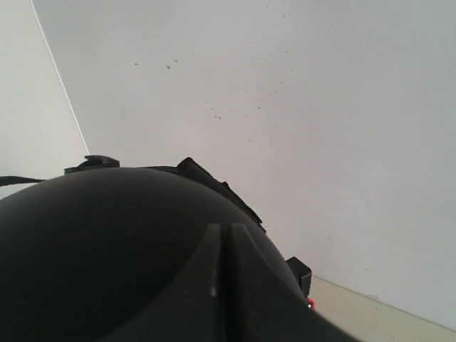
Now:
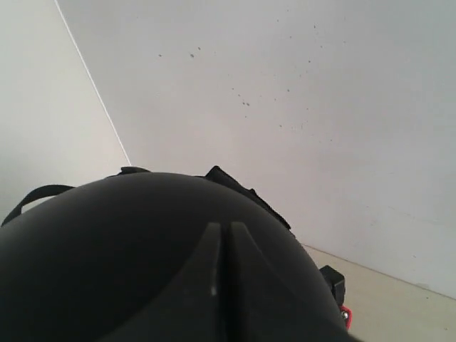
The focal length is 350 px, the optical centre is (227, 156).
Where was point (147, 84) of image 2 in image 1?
[120, 91]
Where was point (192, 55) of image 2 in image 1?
[168, 67]
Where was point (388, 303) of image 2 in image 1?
[341, 313]
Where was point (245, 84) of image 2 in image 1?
[218, 98]
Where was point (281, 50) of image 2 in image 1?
[255, 69]
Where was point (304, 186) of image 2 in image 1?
[269, 199]
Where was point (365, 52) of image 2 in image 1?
[330, 78]
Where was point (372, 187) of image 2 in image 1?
[332, 202]
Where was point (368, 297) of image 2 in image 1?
[323, 307]
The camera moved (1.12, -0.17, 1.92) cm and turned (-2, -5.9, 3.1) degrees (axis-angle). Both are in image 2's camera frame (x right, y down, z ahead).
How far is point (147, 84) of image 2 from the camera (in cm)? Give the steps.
In image 1: (120, 91)
Lens distortion: small
Corrected for the turn = (120, 91) rotated by (2, 5.9, -3.1) degrees = (154, 85)
Disparity in x = 154 - 147 = 7 px, too small to triangulate
Estimated depth ≈ 73.9 cm
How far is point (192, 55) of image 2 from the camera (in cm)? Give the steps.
In image 1: (168, 67)
Lens distortion: small
Corrected for the turn = (168, 67) rotated by (2, 5.9, -3.1) degrees = (199, 57)
Disparity in x = 199 - 192 = 7 px, too small to triangulate
Estimated depth ≈ 62.0 cm
